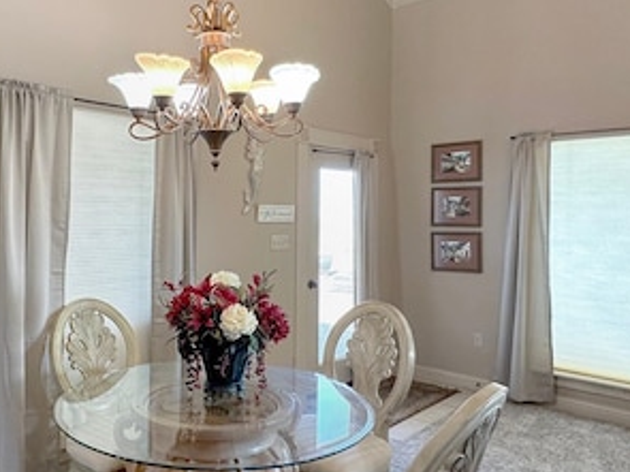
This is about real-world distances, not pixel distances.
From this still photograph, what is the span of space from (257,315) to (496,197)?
334cm

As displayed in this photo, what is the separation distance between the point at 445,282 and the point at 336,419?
10.7 ft

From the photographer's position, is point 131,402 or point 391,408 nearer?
point 131,402

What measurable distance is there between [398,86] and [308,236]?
188 cm

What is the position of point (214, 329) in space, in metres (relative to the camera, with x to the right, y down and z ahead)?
(-0.39, 0.35, 2.03)

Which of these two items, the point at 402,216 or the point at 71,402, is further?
the point at 402,216

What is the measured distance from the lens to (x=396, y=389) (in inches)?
104

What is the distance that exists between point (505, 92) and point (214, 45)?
11.0 feet

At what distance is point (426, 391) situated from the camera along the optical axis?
16.6 ft

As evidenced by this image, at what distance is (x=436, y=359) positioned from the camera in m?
5.27

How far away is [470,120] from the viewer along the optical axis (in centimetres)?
505

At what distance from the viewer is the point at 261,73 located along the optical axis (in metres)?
4.02

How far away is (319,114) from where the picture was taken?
454 centimetres

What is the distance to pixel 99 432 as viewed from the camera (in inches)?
71.9

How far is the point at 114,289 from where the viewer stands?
302 cm

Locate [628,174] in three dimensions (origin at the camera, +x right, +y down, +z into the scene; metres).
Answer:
(2.16, -0.45, 4.45)

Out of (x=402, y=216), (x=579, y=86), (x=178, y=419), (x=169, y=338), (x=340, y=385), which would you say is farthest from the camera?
(x=402, y=216)

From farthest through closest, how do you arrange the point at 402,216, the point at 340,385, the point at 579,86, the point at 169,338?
the point at 402,216 > the point at 579,86 > the point at 169,338 > the point at 340,385

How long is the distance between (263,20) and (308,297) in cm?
213

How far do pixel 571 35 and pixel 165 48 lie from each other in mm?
3130

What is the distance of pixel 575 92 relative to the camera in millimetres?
4592

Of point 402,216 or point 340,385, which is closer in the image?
point 340,385

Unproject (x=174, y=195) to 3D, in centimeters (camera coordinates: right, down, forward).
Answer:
(-86, -24, 320)
